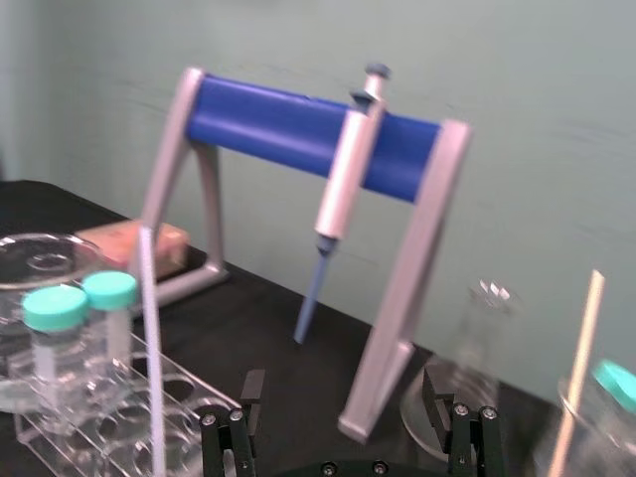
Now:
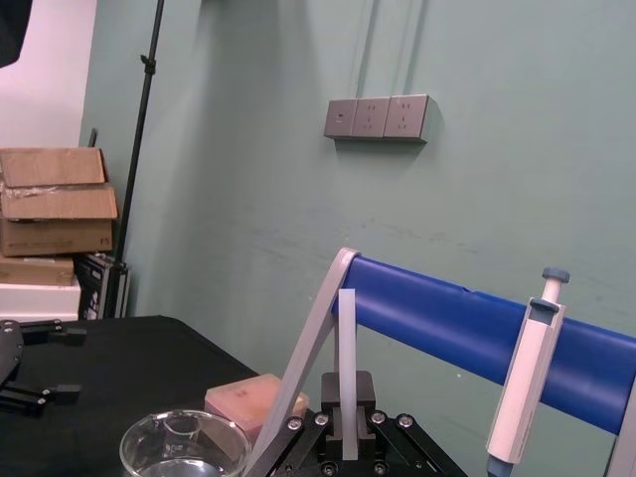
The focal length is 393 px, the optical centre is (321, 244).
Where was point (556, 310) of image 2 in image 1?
[373, 101]
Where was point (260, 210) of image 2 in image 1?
[126, 55]
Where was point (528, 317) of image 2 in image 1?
[349, 110]
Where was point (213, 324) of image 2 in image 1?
[99, 191]
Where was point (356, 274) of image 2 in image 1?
[206, 94]
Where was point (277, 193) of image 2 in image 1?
[142, 32]
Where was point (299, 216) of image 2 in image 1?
[171, 59]
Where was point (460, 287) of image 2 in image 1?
[301, 96]
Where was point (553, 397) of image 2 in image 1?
[373, 183]
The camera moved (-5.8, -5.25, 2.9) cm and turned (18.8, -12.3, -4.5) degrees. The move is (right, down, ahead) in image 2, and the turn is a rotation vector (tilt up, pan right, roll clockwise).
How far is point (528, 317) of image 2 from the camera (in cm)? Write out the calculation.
In image 1: (349, 110)
Lens distortion: small
Corrected for the turn = (349, 110) rotated by (-18.8, 12.3, 4.5) degrees = (439, 247)
Disparity in x = 439 - 528 = -89 px
Pixels from centre = 439 - 321 = 118 px
Depth = (focal length * move right - pixels from centre * move ahead) / disparity = (393 * (-5.8) - 118 * 2.9) / (-89) = (-2279.4 - 342.2) / (-89) = -2621.6 / (-89) = 29.5 cm
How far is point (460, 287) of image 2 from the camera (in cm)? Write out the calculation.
In image 1: (301, 96)
Lens distortion: small
Corrected for the turn = (301, 96) rotated by (-18.8, 12.3, 4.5) degrees = (391, 233)
Disparity in x = 391 - 460 = -69 px
Pixels from centre = 391 - 321 = 70 px
Depth = (focal length * move right - pixels from centre * move ahead) / disparity = (393 * (-5.8) - 70 * 2.9) / (-69) = (-2279.4 - 203) / (-69) = -2482.4 / (-69) = 36.0 cm
